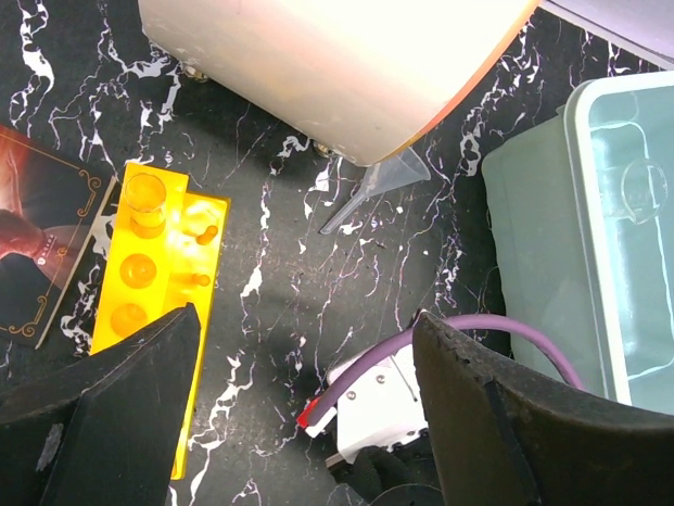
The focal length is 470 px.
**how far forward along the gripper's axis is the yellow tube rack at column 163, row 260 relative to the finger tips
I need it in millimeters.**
111 mm

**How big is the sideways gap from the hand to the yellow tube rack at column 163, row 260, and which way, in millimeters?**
Left: 91 mm

